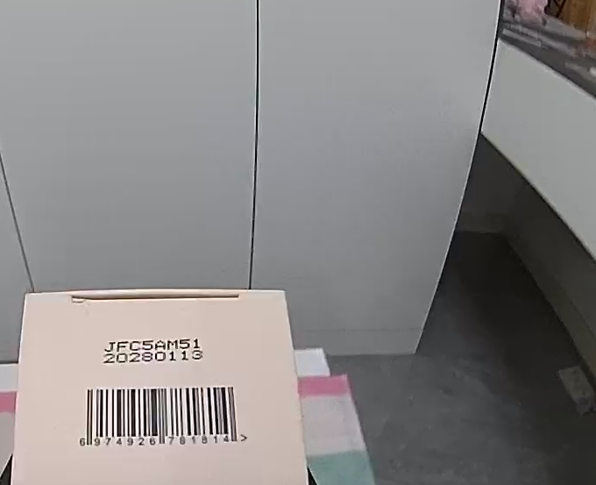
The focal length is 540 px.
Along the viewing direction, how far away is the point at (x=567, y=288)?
approx. 151.9 cm

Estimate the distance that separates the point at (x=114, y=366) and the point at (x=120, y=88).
approx. 84.8 cm

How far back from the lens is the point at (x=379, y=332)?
approx. 127.8 cm

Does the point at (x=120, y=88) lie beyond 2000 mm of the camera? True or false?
false

